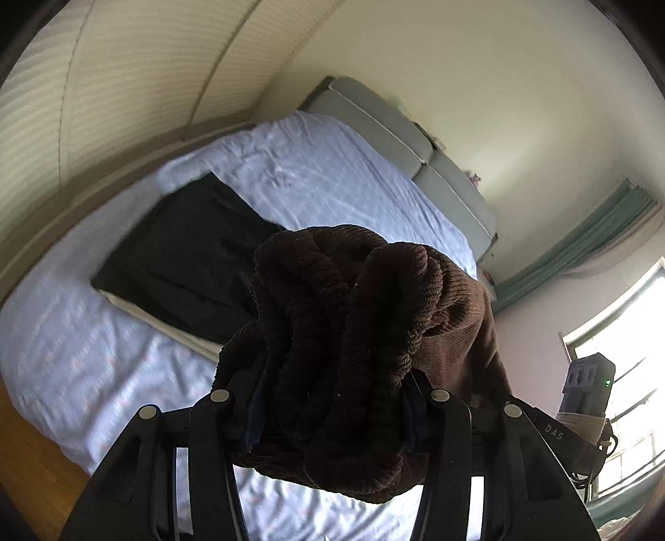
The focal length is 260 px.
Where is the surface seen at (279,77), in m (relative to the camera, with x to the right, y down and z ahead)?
(-0.465, -1.810, 1.709)

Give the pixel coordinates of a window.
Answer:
[624,375]

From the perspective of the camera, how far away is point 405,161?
1650mm

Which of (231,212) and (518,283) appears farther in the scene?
(518,283)

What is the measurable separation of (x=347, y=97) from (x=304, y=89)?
547mm

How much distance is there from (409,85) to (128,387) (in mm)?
2343

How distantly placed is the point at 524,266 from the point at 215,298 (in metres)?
2.92

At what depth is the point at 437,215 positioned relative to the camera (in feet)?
5.12

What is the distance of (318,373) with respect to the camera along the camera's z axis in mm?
89

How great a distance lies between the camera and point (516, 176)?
67.46 inches

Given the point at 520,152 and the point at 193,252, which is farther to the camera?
the point at 520,152

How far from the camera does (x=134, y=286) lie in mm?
310

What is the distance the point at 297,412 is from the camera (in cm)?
8.5

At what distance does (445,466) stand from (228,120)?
2.23 metres

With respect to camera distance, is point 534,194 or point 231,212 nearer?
point 231,212

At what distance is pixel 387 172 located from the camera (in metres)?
1.41

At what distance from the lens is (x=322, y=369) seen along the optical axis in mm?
90

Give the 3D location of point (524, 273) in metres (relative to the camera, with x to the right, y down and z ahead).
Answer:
(1.962, -0.072, 2.051)

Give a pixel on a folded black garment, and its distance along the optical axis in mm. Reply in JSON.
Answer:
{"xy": [187, 258], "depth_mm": 350}
